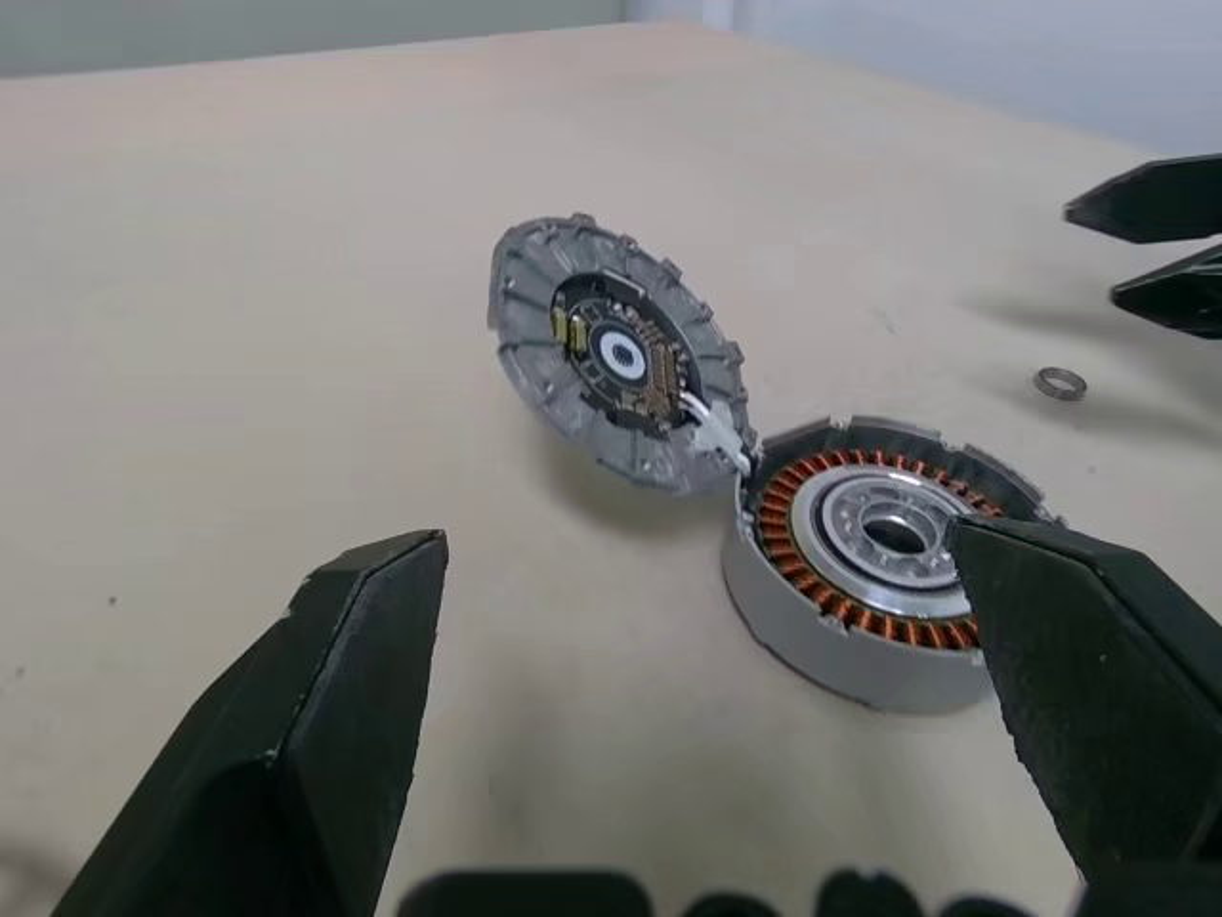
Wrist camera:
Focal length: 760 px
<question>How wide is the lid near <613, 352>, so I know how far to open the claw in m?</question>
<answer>0.086m</answer>
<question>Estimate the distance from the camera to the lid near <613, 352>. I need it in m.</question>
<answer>0.200m</answer>
